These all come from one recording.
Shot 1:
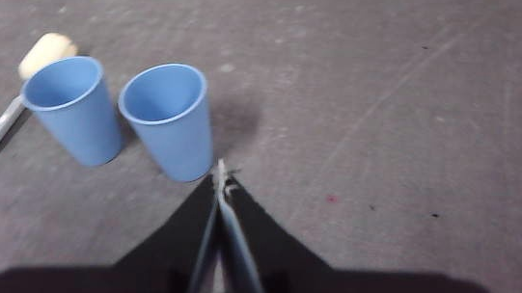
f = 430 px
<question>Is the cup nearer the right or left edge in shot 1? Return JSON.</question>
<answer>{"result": "left"}</answer>
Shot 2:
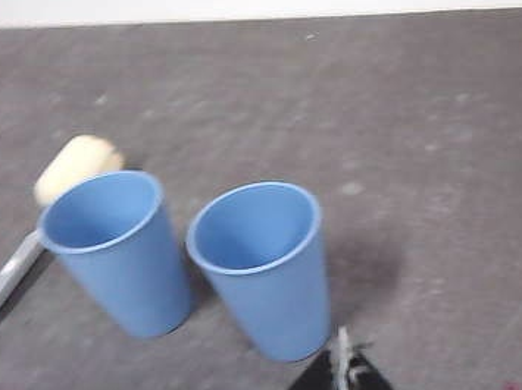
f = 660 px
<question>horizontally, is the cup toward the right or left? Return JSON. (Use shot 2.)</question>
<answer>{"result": "left"}</answer>
